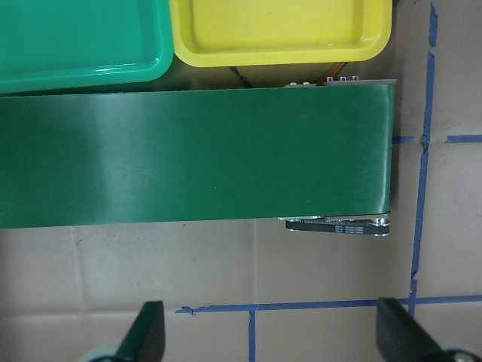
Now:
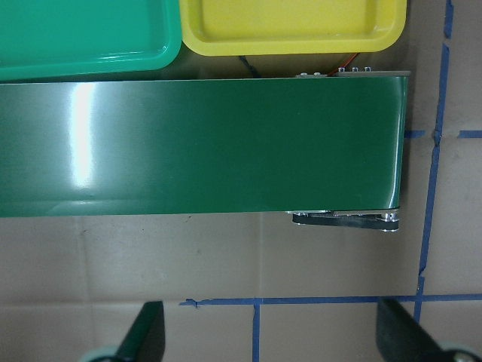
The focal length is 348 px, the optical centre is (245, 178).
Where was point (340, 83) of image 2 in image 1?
[329, 92]
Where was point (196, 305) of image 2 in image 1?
[192, 313]
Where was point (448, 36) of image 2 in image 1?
[433, 44]
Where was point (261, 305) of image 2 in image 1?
[257, 311]
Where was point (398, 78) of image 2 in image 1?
[385, 86]
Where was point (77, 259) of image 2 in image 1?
[73, 269]
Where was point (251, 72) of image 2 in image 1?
[242, 82]
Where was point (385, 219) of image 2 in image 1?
[376, 224]
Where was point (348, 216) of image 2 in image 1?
[340, 221]
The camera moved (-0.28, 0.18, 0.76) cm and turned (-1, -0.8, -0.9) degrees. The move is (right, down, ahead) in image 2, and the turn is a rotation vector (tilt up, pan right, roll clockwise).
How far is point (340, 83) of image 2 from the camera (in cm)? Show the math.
Same point in image 1: (329, 92)
Lens distortion: small
Corrected for the turn = (329, 92) rotated by (1, 0.8, 0.9) degrees = (336, 87)
Parallax in x = 336 - 340 = -4 px, too small to triangulate
Depth ≈ 37.4 cm
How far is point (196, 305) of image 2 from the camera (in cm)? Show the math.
Same point in image 1: (192, 313)
Lens distortion: small
Corrected for the turn = (192, 313) rotated by (1, 0.8, 0.9) degrees = (195, 305)
Parallax in x = 195 - 196 = -1 px, too small to triangulate
Depth ≈ 50.9 cm
